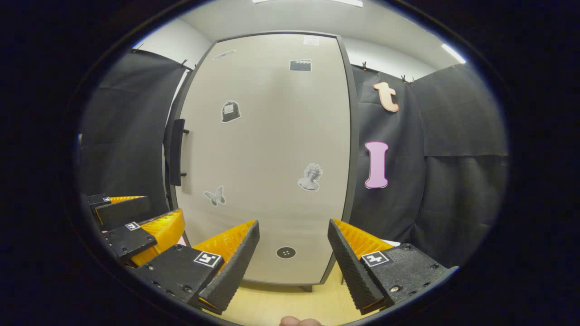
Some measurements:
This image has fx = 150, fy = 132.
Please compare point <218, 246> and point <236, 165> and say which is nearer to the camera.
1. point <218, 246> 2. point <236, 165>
1. point <218, 246>
